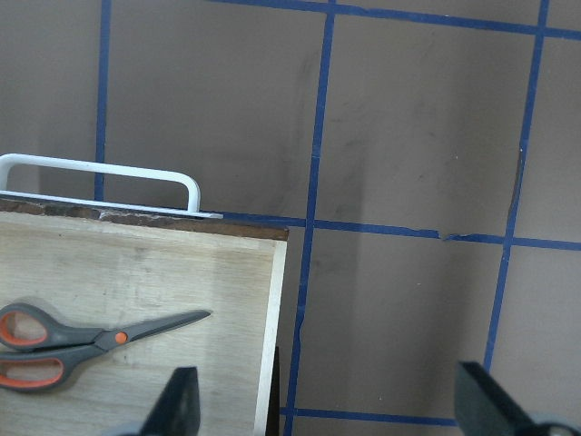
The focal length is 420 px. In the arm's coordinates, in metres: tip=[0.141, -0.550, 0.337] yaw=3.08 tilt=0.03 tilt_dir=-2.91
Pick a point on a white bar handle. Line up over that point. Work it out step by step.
White bar handle: at (11, 159)
Going straight down, the gripper lands at: (296, 243)
Gap right in the image ≈ -0.232 m
Gap up in the image ≈ 0.094 m
Image right, in the arm's axes = (cos(yaw), sin(yaw)) = (cos(3.08), sin(3.08)) = (-0.998, 0.062)
Image up, in the arm's axes = (-sin(yaw), cos(yaw)) = (-0.062, -0.998)
Move = gap right * image right + gap up * image up = -0.232 * (-0.998, 0.062) + 0.094 * (-0.062, -0.998) = (0.226, -0.108) m
New position = tip + move = (0.141, -0.550) + (0.226, -0.108) = (0.367, -0.658) m
Length of the move = sqrt(0.226^2 + (-0.108)^2) = 0.250 m
Lined up already (within 0.02 m)? 0.250 >= 0.02, so no
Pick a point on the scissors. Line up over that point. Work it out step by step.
Scissors: at (49, 356)
Going straight down, the gripper lands at: (296, 243)
Gap right in the image ≈ -0.223 m
Gap up in the image ≈ -0.077 m
Image right, in the arm's axes = (cos(yaw), sin(yaw)) = (cos(3.08), sin(3.08)) = (-0.998, 0.062)
Image up, in the arm's axes = (-sin(yaw), cos(yaw)) = (-0.062, -0.998)
Move = gap right * image right + gap up * image up = -0.223 * (-0.998, 0.062) + (-0.077) * (-0.062, -0.998) = (0.227, 0.063) m
New position = tip + move = (0.141, -0.550) + (0.227, 0.063) = (0.368, -0.487) m
Length of the move = sqrt(0.227^2 + 0.063^2) = 0.236 m
Lined up already (within 0.02 m)? 0.236 >= 0.02, so no
